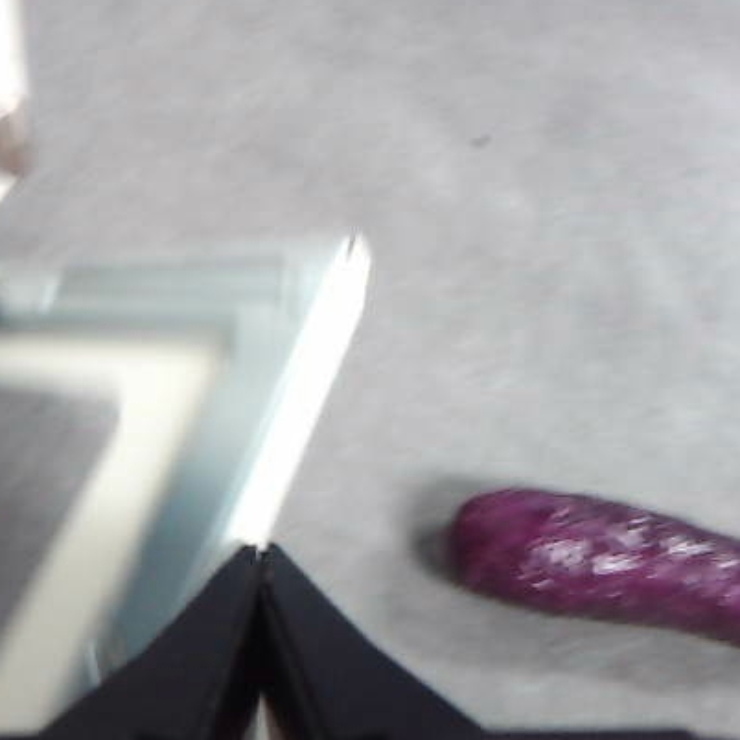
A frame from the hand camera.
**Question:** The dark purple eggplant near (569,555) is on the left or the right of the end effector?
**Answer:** Right.

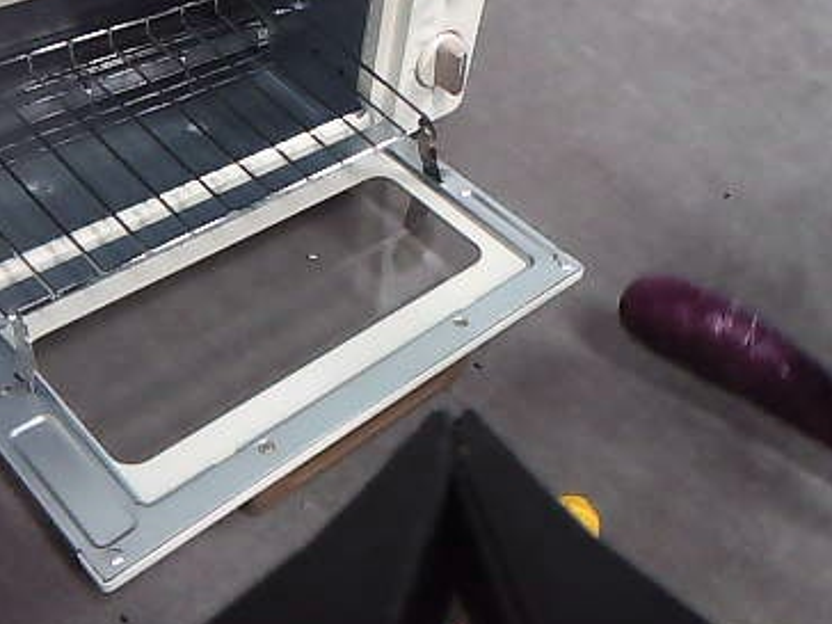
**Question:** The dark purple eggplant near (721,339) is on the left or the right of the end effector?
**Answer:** Right.

